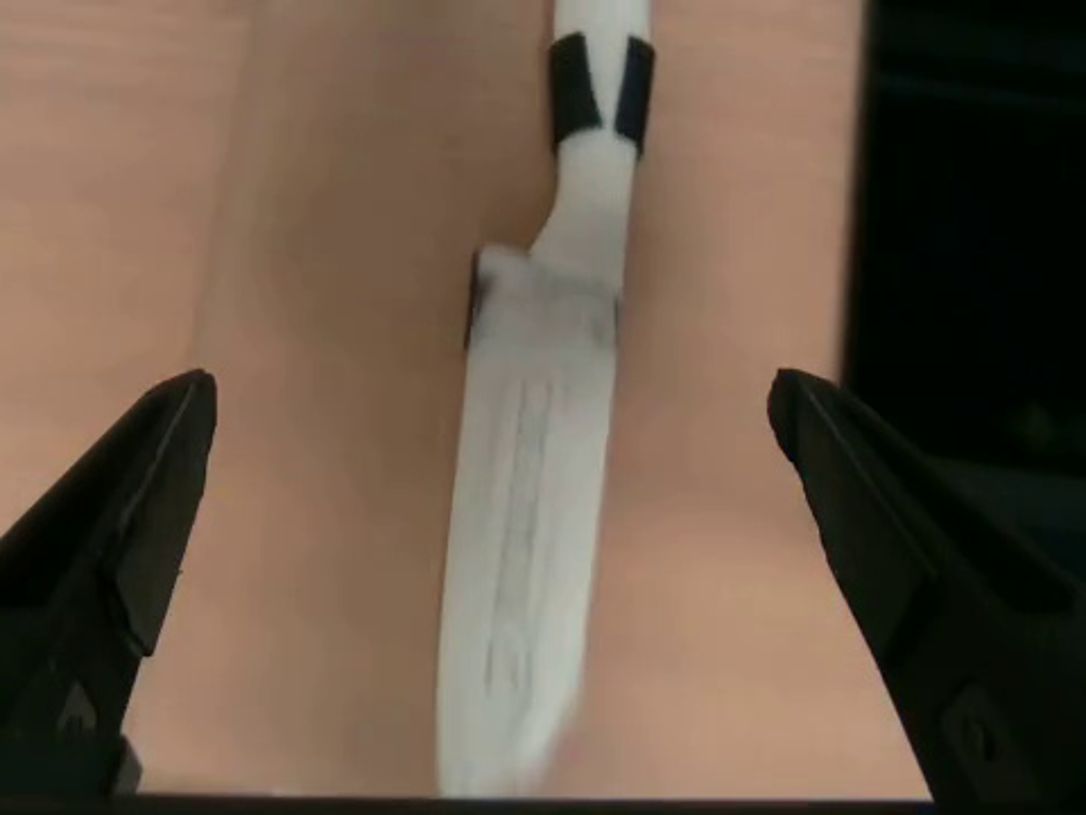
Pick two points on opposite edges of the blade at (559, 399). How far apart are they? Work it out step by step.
Real span ≈ 4.3 cm
Edges: (466, 389), (612, 405)
Span in the image = √((612 − 466)² + (405 − 389)²) = 147 px
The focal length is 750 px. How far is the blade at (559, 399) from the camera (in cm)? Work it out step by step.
Distance = focal length × real span / span in the image = 750 × 4.3 / 147 = 21.9 cm
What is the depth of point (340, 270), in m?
0.227
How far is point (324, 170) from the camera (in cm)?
23.3
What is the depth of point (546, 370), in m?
0.217
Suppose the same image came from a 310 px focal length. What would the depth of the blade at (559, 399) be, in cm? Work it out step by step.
Distance = focal length × real span / span in the image = 310 × 4.3 / 147 = 9.1 cm
